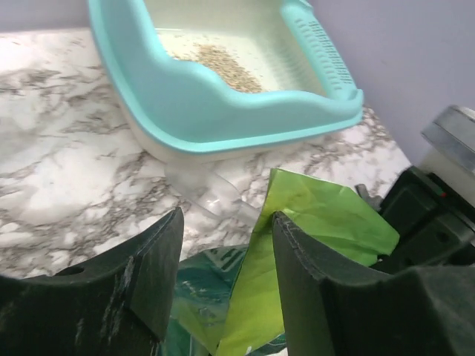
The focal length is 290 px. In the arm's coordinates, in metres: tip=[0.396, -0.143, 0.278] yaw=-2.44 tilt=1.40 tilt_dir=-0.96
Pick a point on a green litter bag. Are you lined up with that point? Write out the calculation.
Green litter bag: pixel (238, 285)
Going straight down, the gripper lands at: (141, 289)
Gap right in the image ~ 0.019 m
Gap up in the image ~ -0.028 m
Image right, in the arm's axes = (cos(yaw), sin(yaw)) = (cos(-2.44), sin(-2.44)) = (-0.764, -0.645)
Image up, in the arm's axes = (-sin(yaw), cos(yaw)) = (0.645, -0.764)
Move = gap right * image right + gap up * image up = 0.019 * (-0.764, -0.645) + (-0.028) * (0.645, -0.764) = (-0.033, 0.009) m
Goal = tip + move = (0.396, -0.143) + (-0.033, 0.009) = (0.363, -0.134) m
Length of the move = sqrt((-0.033)**2 + 0.009**2) = 0.034 m
Lined up (within 0.02 m)? 0.034 >= 0.02, so no
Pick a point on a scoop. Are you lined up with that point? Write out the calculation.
Scoop: pixel (205, 188)
Going straight down, the gripper lands at: (141, 289)
Gap right in the image ~ 0.072 m
Gap up in the image ~ 0.152 m
Image right, in the arm's axes = (cos(yaw), sin(yaw)) = (cos(-2.44), sin(-2.44)) = (-0.764, -0.645)
Image up, in the arm's axes = (-sin(yaw), cos(yaw)) = (0.645, -0.764)
Move = gap right * image right + gap up * image up = 0.072 * (-0.764, -0.645) + 0.152 * (0.645, -0.764) = (0.043, -0.163) m
Goal = tip + move = (0.396, -0.143) + (0.043, -0.163) = (0.439, -0.306) m
Length of the move = sqrt(0.043**2 + (-0.163)**2) = 0.169 m
Lined up (within 0.02 m)? 0.169 >= 0.02, so no
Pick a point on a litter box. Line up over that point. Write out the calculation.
Litter box: pixel (183, 113)
Going straight down, the gripper lands at: (141, 289)
Gap right in the image ~ -0.002 m
Gap up in the image ~ 0.169 m
Image right, in the arm's axes = (cos(yaw), sin(yaw)) = (cos(-2.44), sin(-2.44)) = (-0.764, -0.645)
Image up, in the arm's axes = (-sin(yaw), cos(yaw)) = (0.645, -0.764)
Move = gap right * image right + gap up * image up = -0.002 * (-0.764, -0.645) + 0.169 * (0.645, -0.764) = (0.111, -0.128) m
Goal = tip + move = (0.396, -0.143) + (0.111, -0.128) = (0.507, -0.271) m
Length of the move = sqrt(0.111**2 + (-0.128)**2) = 0.169 m
Lined up before the move (within 0.02 m)? 0.169 >= 0.02, so no
